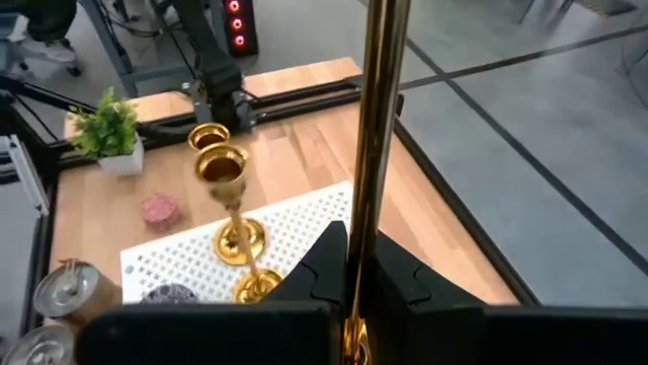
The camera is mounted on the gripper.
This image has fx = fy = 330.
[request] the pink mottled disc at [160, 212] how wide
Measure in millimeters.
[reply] My estimate is 64 mm.
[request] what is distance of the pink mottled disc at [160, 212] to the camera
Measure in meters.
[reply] Maybe 0.610 m.
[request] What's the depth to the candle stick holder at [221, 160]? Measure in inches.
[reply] 8.0 in.
